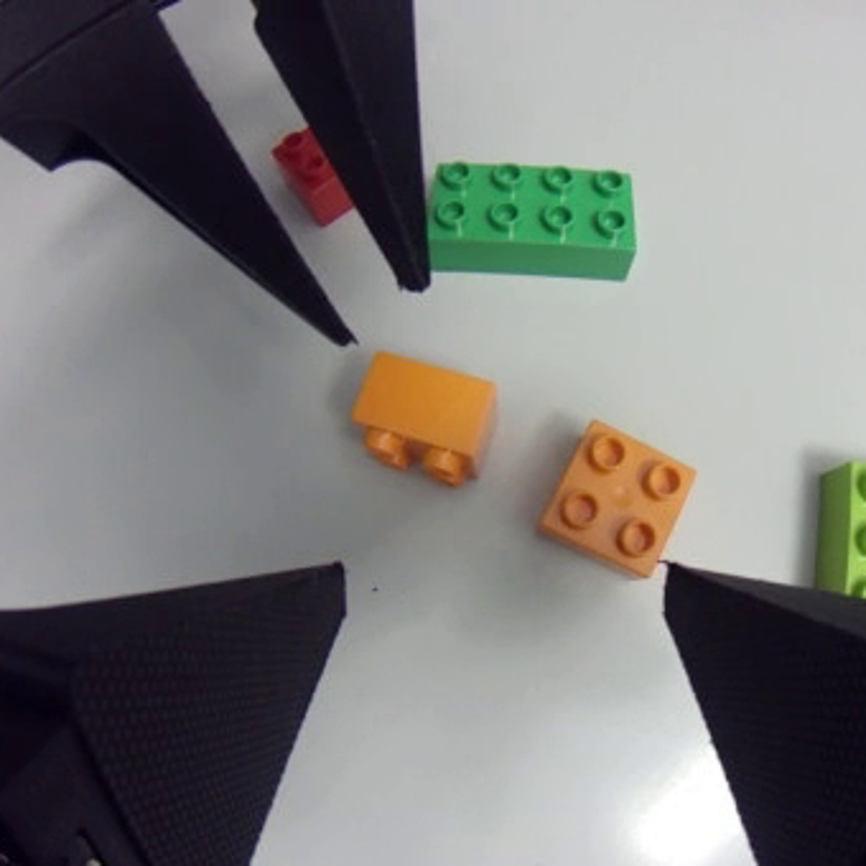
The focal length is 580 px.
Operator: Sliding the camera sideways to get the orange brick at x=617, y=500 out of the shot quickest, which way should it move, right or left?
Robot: Left.
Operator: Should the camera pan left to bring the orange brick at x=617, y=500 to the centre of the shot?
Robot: No.
